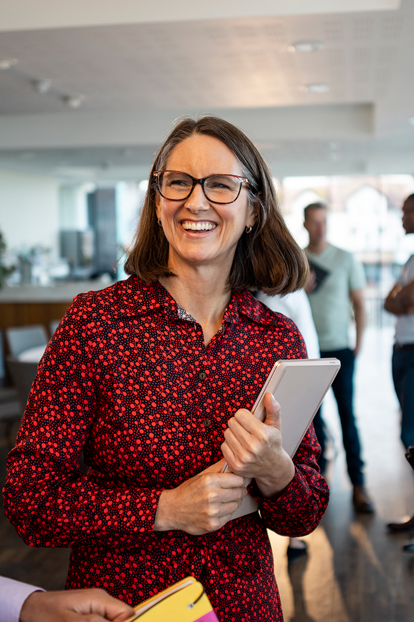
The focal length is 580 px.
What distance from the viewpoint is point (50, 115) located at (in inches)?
288

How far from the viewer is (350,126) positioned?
7.38m

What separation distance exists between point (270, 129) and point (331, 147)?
182cm

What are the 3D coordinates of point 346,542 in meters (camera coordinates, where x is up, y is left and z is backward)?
(-1.36, -0.82, -3.42)

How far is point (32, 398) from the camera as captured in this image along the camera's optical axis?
1097 millimetres

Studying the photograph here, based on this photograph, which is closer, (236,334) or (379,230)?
(236,334)

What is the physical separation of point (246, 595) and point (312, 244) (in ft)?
10.9

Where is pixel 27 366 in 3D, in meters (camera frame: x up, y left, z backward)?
(-0.35, 1.15, -3.73)

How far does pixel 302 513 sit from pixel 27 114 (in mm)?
6909

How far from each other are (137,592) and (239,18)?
3.58 m

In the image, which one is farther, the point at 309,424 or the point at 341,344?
the point at 341,344

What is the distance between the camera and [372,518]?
3.74m

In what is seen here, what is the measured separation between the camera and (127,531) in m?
1.03

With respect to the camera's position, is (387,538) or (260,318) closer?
(260,318)

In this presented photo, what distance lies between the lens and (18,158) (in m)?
9.76

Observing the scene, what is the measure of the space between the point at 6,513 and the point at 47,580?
2.22 meters

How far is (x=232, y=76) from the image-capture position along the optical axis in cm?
511

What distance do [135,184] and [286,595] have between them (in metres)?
11.6

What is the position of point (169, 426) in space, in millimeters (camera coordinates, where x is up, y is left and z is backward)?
(-224, 72, -1130)

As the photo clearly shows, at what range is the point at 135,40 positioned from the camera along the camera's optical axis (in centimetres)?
416

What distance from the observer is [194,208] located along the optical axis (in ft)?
3.92

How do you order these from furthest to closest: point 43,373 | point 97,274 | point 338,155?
1. point 97,274
2. point 338,155
3. point 43,373

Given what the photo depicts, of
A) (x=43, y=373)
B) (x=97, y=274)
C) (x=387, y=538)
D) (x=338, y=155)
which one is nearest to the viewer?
(x=43, y=373)
